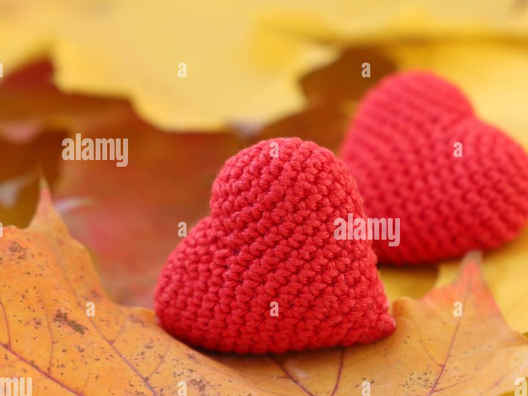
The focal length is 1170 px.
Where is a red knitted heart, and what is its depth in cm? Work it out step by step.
Pixel: (276, 258)
Edges: (199, 344), (348, 172)
Apparent size = sqrt((348 - 199)^2 + (344 - 172)^2) = 228 px
True size: about 4.5 cm
Depth = focal length * true size / apparent size = 1170 * 4.5 / 228 = 23.1 cm
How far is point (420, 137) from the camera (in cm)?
27.1
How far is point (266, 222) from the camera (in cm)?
22.8
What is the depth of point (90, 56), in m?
0.338
